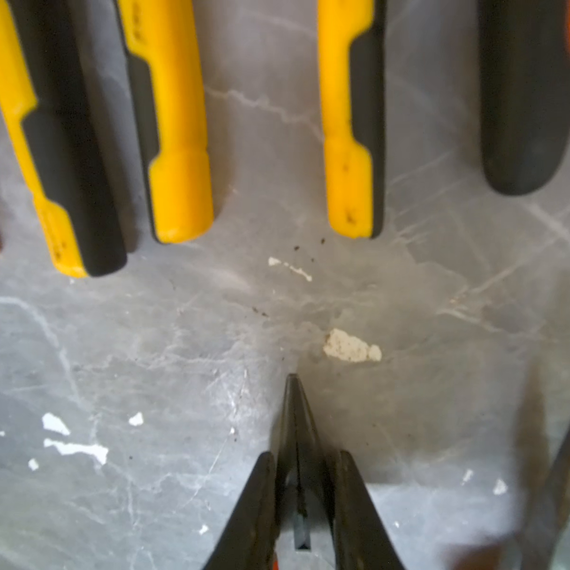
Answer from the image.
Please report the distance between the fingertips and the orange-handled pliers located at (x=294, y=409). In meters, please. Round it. Approx. 0.02 m.
